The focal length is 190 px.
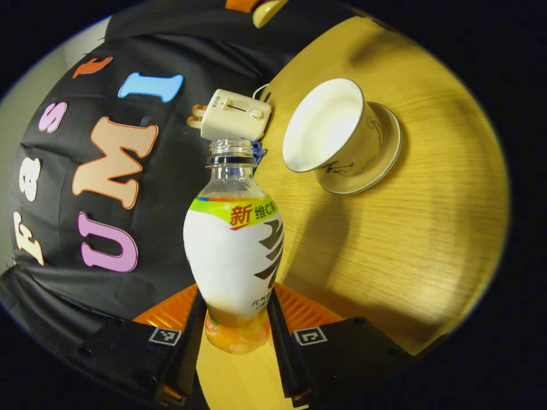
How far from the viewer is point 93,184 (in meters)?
0.43

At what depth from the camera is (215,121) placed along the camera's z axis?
36.3 centimetres

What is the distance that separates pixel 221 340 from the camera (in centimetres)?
10.2

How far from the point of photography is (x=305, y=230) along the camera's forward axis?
169 mm

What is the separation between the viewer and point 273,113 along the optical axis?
415mm

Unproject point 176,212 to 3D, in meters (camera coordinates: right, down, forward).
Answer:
(-0.354, 0.032, 0.599)

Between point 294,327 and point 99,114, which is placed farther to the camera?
point 99,114

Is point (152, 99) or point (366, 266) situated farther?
point (152, 99)

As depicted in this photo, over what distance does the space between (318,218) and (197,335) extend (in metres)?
0.14

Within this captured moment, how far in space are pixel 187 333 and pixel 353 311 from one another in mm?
97

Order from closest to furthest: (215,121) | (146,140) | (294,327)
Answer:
(294,327) < (215,121) < (146,140)

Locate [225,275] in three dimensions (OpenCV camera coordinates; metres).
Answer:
(-0.023, 0.041, 0.084)

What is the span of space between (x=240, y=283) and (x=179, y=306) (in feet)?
0.15

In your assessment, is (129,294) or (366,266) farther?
(129,294)

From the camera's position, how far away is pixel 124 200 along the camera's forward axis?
49.7 cm

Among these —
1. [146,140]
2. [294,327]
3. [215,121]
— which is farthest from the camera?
[146,140]

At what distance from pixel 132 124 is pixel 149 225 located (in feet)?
1.54

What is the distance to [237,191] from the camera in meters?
0.09

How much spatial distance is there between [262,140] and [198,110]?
22.0 centimetres

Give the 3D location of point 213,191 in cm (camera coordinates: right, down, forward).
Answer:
(-3.1, -0.8, 8.9)

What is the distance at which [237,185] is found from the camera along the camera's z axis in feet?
0.30

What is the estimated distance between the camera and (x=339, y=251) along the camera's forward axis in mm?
124
